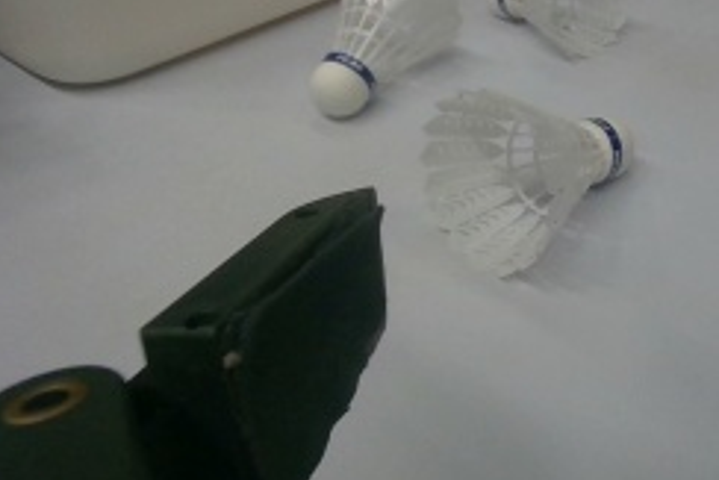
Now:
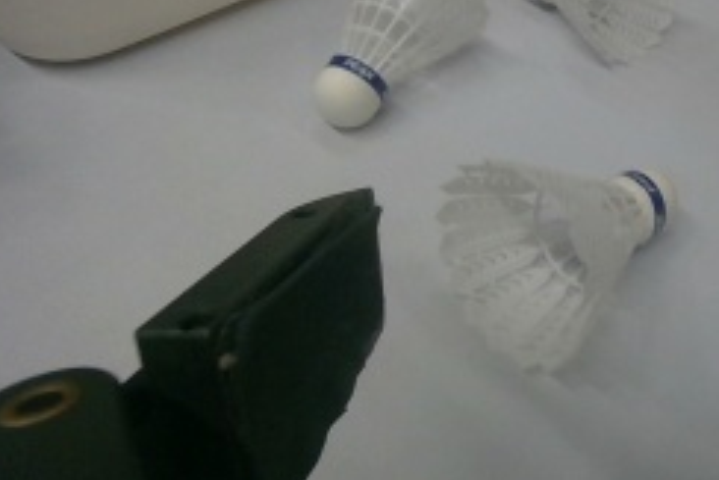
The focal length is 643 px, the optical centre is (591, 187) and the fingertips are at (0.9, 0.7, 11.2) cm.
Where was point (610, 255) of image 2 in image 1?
[573, 186]
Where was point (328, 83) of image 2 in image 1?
[323, 77]
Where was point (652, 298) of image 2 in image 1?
[615, 226]
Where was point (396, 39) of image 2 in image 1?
[381, 38]
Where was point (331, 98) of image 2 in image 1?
[326, 90]
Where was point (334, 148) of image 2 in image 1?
[329, 135]
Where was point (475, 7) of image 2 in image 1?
[450, 11]
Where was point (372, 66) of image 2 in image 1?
[361, 60]
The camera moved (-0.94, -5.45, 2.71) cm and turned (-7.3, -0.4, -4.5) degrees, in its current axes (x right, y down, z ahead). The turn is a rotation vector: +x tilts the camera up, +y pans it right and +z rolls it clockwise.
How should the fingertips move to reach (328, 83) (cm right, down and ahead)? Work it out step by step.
In image 1: (323, 77)
Lens distortion: small
With the camera's turn undone = (323, 77) rotated by (7.3, 0.4, 4.5) degrees = (333, -31)
Disparity in y = -31 - 83 = -114 px
Pixels from centre = -31 - 187 = -218 px
Depth = (focal length * move down - pixels from centre * move ahead) / disparity = (643 * (-5.45) - (-218) * 2.71) / (-114) = (-3504.35 - (-590.78)) / (-114) = -2913.57 / (-114) = 25.6 cm
Right of the camera = (x - centre x) * depth / focal length = (328 - 591) * 25.6 / 643 = -10.5 cm
Down from the camera = (y - centre y) * depth / focal length = (83 - 187) * 25.6 / 643 = -4.1 cm
Offset = (right, down, depth) - fingertips = (-10.5, -4.1, 25.6) - (0.9, 0.7, 11.2) = (-11.4, -4.8, 14.4) cm
Between the fingers? no
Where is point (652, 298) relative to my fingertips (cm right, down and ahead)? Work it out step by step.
In image 1: (615, 226)
Lens distortion: small
With the camera's turn undone = (615, 226) rotated by (7.3, 0.4, 4.5) degrees = (620, 146)
Disparity in y = 146 - 298 = -152 px
Pixels from centre = 146 - 187 = -41 px
Depth = (focal length * move down - pixels from centre * move ahead) / disparity = (643 * (-5.45) - (-41) * 2.71) / (-152) = (-3504.35 - (-111.11)) / (-152) = -3393.24 / (-152) = 22.3 cm
Right of the camera = (x - centre x) * depth / focal length = (652 - 591) * 22.3 / 643 = 2.1 cm
Down from the camera = (y - centre y) * depth / focal length = (298 - 187) * 22.3 / 643 = 3.8 cm
Offset = (right, down, depth) - fingertips = (2.1, 3.8, 22.3) - (0.9, 0.7, 11.2) = (1.2, 3.1, 11.1) cm
Between the fingers? no
